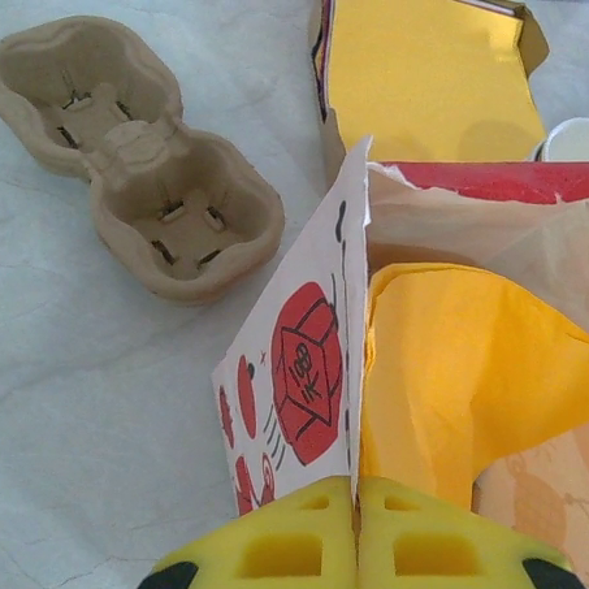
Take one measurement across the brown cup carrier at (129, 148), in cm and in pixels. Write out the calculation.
Physical span ~ 21.4 cm
Edge pixels: (26, 30), (240, 276)
Apparent span = sqrt((240 - 26)**2 + (276 - 30)**2) = 326 px
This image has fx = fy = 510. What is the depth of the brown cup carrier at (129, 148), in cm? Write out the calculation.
Depth = focal length * physical span / apparent span = 510 * 21.4 / 326 = 33.5 cm
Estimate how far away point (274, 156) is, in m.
0.42
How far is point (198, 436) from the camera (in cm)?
33.1
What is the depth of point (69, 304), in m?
0.34
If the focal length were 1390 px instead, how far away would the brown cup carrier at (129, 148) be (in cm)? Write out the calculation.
Depth = focal length * physical span / apparent span = 1390 * 21.4 / 326 = 91.2 cm
